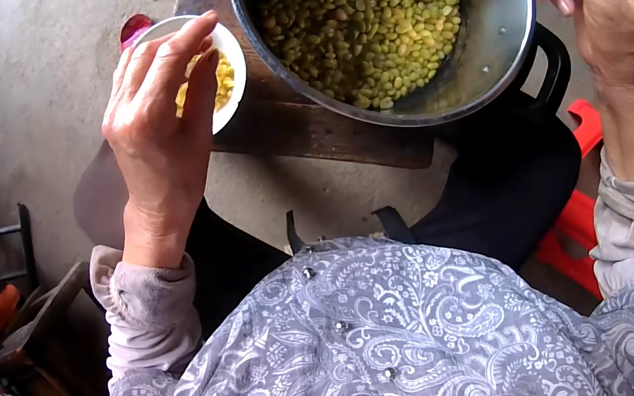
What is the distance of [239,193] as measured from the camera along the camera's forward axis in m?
0.773

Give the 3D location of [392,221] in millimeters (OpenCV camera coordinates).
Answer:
(108, 33, 494)

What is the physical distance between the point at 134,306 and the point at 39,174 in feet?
2.796

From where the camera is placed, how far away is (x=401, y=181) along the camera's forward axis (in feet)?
2.635

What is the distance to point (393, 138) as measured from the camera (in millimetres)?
399

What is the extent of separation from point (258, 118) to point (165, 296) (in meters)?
0.221

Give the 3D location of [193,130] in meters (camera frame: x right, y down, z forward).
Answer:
(-0.078, -0.044, 0.208)

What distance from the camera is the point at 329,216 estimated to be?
0.806m

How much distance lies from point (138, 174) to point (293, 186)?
1.939ft

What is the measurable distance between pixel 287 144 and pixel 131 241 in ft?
0.699

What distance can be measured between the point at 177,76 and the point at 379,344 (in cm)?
21.5

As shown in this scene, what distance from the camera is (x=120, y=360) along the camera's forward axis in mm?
269

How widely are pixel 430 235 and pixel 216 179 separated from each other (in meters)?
0.483

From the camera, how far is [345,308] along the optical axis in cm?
24.5

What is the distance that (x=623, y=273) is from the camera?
0.213m

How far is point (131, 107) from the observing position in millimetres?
173

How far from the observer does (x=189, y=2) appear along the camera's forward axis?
1.126ft

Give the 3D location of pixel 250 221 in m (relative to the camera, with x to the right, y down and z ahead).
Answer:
(-0.154, 0.052, 0.794)
